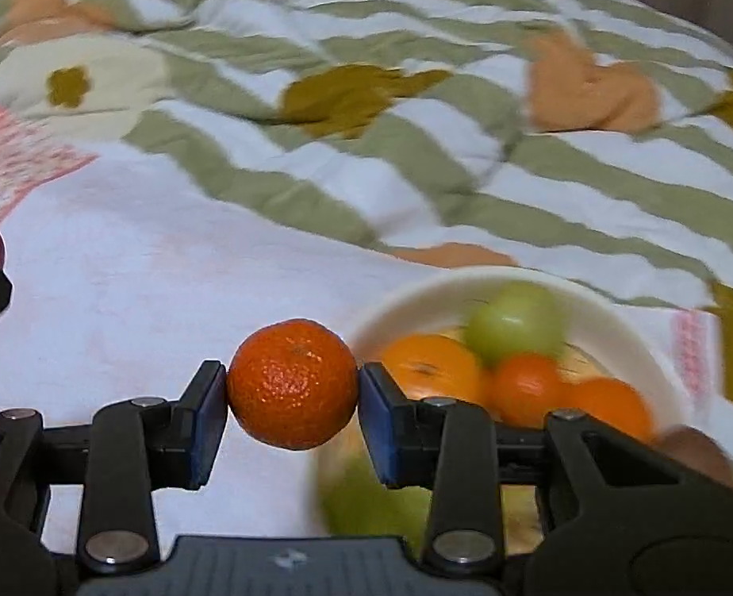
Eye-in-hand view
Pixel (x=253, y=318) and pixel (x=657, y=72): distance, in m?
0.79 meters
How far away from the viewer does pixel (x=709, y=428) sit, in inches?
12 inches
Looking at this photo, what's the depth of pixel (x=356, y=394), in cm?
14 centimeters
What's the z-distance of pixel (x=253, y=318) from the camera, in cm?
33 centimeters
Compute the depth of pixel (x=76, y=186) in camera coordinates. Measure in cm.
39 centimeters
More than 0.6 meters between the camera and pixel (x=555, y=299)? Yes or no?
no
